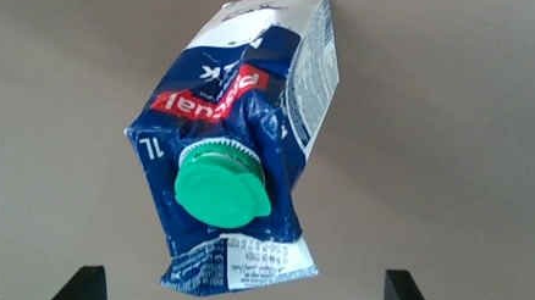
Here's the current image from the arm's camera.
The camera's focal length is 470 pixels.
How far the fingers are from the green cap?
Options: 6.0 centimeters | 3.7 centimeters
3.7 centimeters
